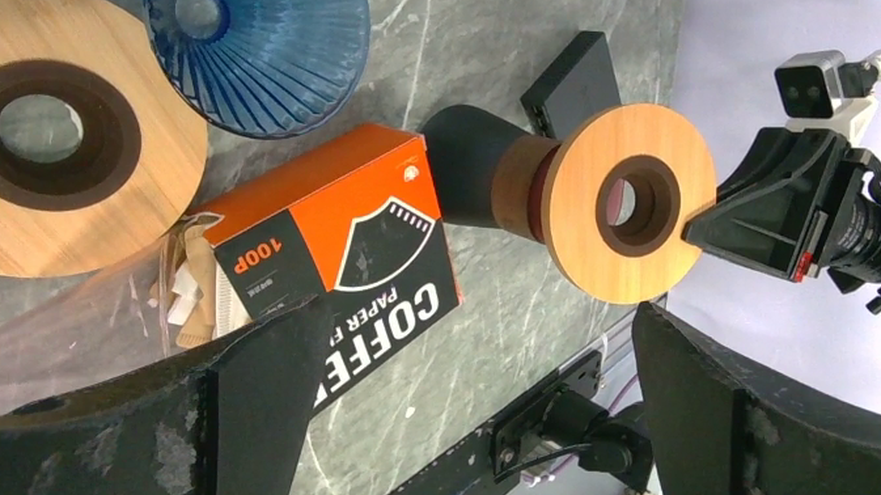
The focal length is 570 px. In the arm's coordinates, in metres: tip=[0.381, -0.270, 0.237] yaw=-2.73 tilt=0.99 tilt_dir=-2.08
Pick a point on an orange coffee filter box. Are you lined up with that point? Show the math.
Orange coffee filter box: at (329, 227)
Spot straight below the gripper: (172, 185)
Error right in the picture ≈ 0.062 m
Error up in the picture ≈ -0.030 m
Picture right, in the arm's axes = (cos(yaw), sin(yaw)) = (cos(-2.73), sin(-2.73)) = (-0.916, -0.400)
Picture up, in the arm's axes = (-sin(yaw), cos(yaw)) = (0.400, -0.916)
Move = error right · picture right + error up · picture up = 0.062 · (-0.916, -0.400) + (-0.030) · (0.400, -0.916) = (-0.069, 0.003) m
Goal = tip + move = (0.381, -0.270) + (-0.069, 0.003) = (0.312, -0.267) m
Distance to move = √((-0.069)² + 0.003²) = 0.069 m
Lined up (within 0.02 m)? 0.069 ≥ 0.02, so no
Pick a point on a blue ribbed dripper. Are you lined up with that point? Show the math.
Blue ribbed dripper: at (255, 3)
Spot straight below the gripper: (172, 185)
Error right in the picture ≈ 0.051 m
Error up in the picture ≈ 0.081 m
Picture right, in the arm's axes = (cos(yaw), sin(yaw)) = (cos(-2.73), sin(-2.73)) = (-0.916, -0.400)
Picture up, in the arm's axes = (-sin(yaw), cos(yaw)) = (0.400, -0.916)
Move = error right · picture right + error up · picture up = 0.051 · (-0.916, -0.400) + 0.081 · (0.400, -0.916) = (-0.014, -0.095) m
Goal = tip + move = (0.381, -0.270) + (-0.014, -0.095) = (0.367, -0.365) m
Distance to move = √((-0.014)² + (-0.095)²) = 0.096 m
Lined up (within 0.02 m)? 0.096 ≥ 0.02, so no
